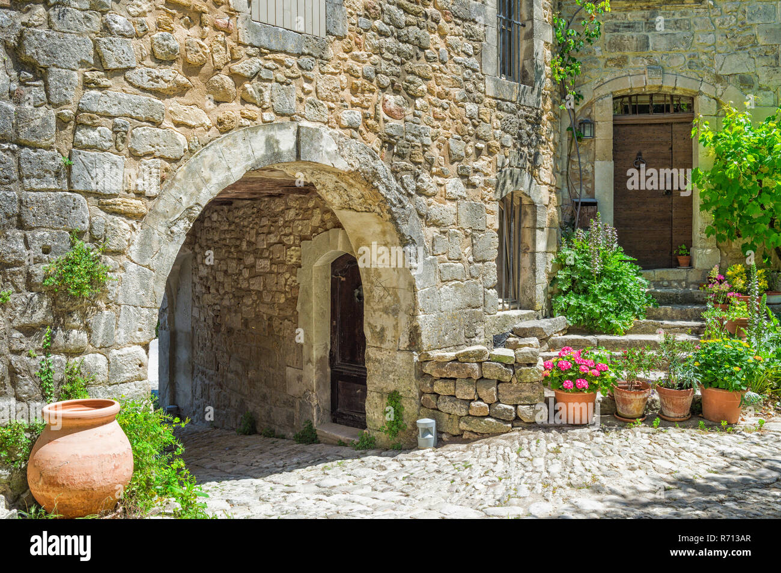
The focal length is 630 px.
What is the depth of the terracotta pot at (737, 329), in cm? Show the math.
Opposite edges: (725, 325), (747, 325)
True size ≈ 23.8 cm
Size in the image = 747 − 725 = 22 px
Distance from the camera = focal length × true size ÷ size in the image = 630 × 23.8 ÷ 22 = 681.5 cm
